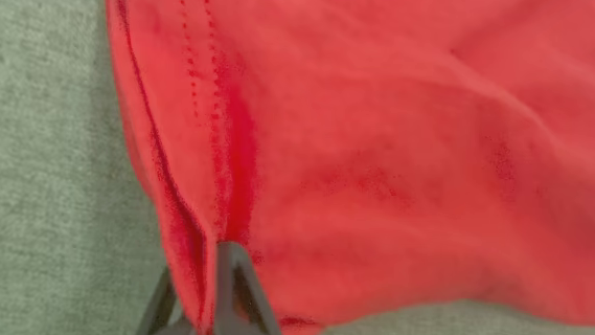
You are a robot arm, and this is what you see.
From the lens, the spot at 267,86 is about 4.9 in away.
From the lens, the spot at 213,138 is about 4.6 in away.
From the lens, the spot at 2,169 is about 3.7 in away.
